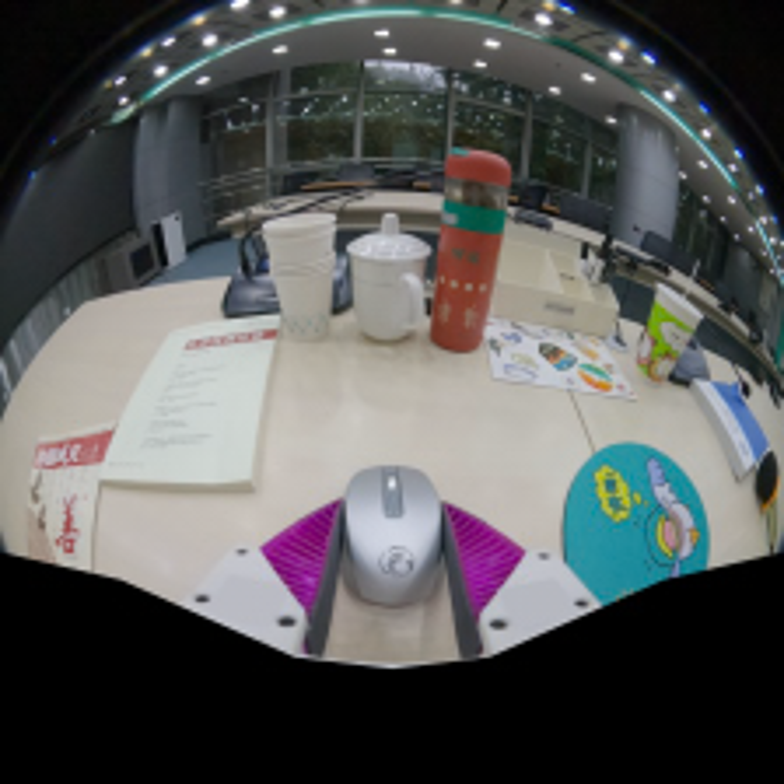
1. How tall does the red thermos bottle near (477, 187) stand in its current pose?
I'd say 21.4 cm.
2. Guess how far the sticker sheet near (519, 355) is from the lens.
Depth: 35.0 cm.
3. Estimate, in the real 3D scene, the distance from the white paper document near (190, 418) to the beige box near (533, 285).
approx 47.1 cm
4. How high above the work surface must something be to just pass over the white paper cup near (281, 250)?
It reaches 12.6 cm.
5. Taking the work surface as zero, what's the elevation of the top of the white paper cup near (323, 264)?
It reaches 10.0 cm.
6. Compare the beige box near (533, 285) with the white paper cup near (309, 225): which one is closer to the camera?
The white paper cup, it seems.
